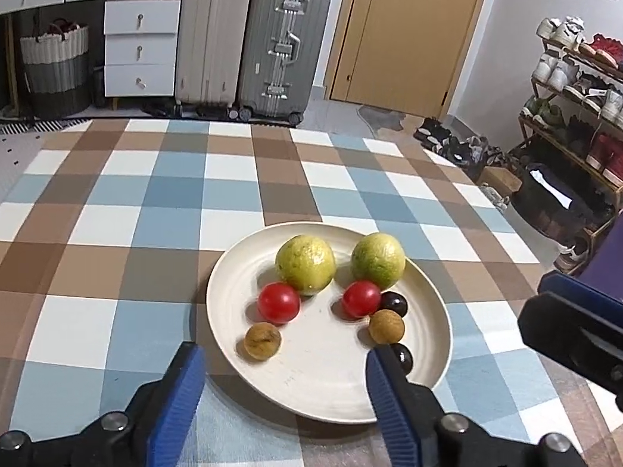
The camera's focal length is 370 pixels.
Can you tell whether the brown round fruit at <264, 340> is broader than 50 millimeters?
Nope.

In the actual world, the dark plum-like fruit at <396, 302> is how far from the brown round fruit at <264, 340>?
118 millimeters.

